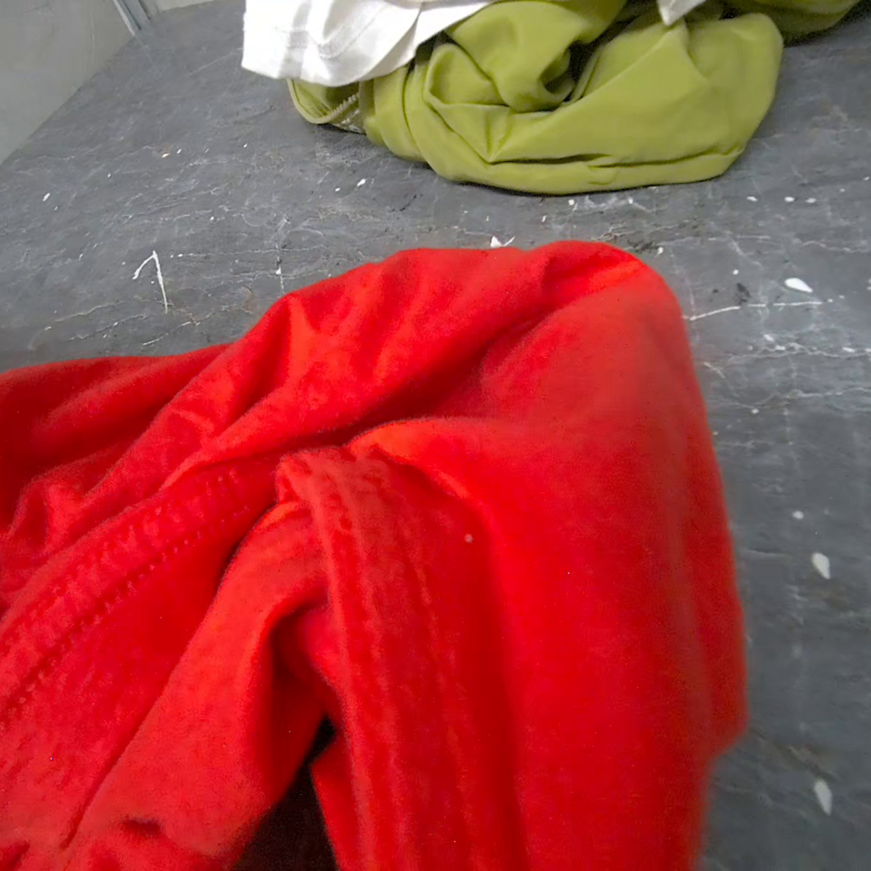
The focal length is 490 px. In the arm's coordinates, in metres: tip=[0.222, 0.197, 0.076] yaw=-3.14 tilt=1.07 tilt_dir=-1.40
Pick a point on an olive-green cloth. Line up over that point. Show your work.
Olive-green cloth: pixel (565, 113)
Spot straight below the gripper: (461, 734)
Gap right in the picture ≈ 0.069 m
Gap up in the picture ≈ 0.216 m
Picture right, in the arm's axes = (cos(yaw), sin(yaw)) = (cos(-3.14), sin(-3.14)) = (-1.000, -0.002)
Picture up, in the arm's axes = (-sin(yaw), cos(yaw)) = (0.002, -1.000)
Move = gap right × picture right + gap up × picture up = 0.069 × (-1.000, -0.002) + 0.216 × (0.002, -1.000) = (-0.069, -0.216) m
Target = tip + move = (0.222, 0.197) + (-0.069, -0.216) = (0.153, -0.019) m
Length of the move = √((-0.069)² + (-0.216)²) = 0.227 m
Lined up to begin with (within 0.02 m)? 0.227 ≥ 0.02, so no
